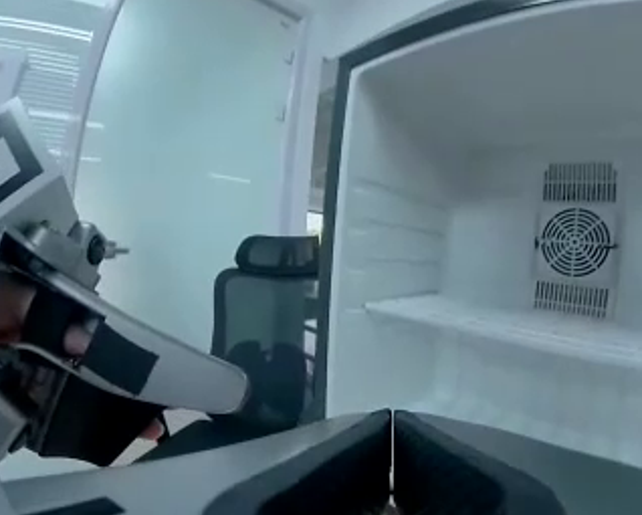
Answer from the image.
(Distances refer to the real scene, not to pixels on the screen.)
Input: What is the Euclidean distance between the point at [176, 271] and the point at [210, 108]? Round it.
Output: Estimated: 32 in.
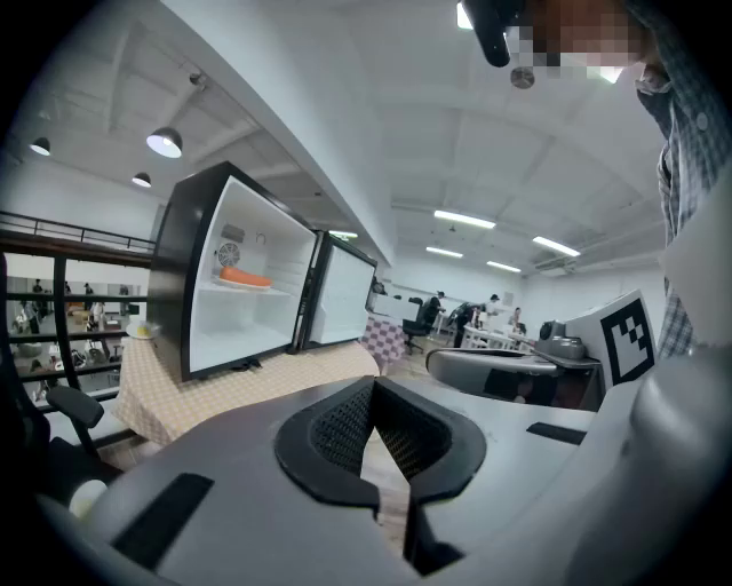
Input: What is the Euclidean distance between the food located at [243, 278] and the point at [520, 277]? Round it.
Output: Estimated: 266 in.
